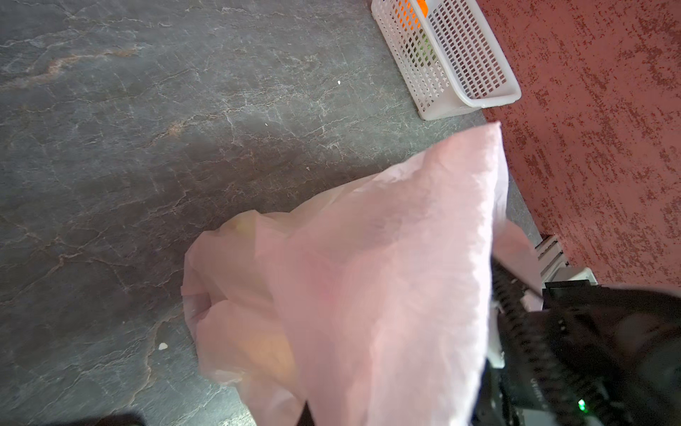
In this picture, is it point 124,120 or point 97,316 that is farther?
point 124,120

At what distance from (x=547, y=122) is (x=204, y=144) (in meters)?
0.765

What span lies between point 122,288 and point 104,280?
15 mm

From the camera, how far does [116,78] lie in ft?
0.867

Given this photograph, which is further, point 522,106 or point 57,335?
point 522,106

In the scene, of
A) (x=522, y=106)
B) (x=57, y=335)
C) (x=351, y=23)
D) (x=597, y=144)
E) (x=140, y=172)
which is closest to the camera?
(x=57, y=335)

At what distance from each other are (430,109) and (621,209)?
0.485m

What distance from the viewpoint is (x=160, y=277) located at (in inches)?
9.17

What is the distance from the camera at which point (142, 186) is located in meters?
0.247

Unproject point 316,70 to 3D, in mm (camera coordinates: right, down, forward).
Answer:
(-37, -224, 409)

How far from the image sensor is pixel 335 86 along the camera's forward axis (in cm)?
41.9

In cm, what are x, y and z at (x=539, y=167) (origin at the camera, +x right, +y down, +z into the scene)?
(53.2, -10.8, 63.2)

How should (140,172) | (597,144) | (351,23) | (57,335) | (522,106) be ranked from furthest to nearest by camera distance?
(522,106) > (597,144) > (351,23) > (140,172) > (57,335)

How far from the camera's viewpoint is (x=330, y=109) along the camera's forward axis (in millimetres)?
398

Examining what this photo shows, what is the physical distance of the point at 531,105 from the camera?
620mm

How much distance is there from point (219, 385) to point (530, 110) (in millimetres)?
833

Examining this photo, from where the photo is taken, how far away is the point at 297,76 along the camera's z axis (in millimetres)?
385

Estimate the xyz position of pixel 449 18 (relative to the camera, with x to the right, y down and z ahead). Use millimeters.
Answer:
(279, -449, 597)

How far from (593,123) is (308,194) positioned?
0.667 meters

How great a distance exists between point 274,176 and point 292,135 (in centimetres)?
6.9

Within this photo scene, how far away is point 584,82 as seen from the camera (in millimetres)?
534

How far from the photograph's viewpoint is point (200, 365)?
0.222 metres
